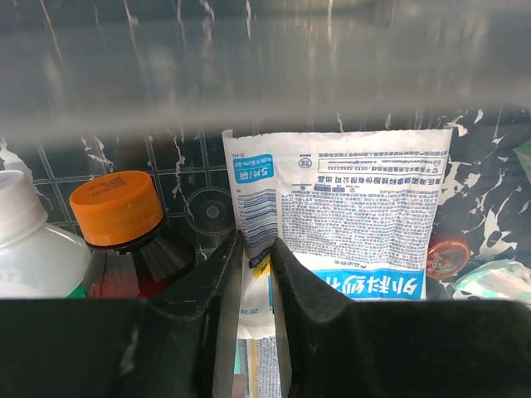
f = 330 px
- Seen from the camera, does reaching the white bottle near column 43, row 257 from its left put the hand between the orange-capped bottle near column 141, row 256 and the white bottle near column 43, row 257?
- no
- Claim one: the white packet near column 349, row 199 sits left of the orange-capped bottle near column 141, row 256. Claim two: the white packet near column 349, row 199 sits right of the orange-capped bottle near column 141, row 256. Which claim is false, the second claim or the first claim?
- the first claim
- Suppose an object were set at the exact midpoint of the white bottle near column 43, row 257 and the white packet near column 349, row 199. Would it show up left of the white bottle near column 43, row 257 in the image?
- no
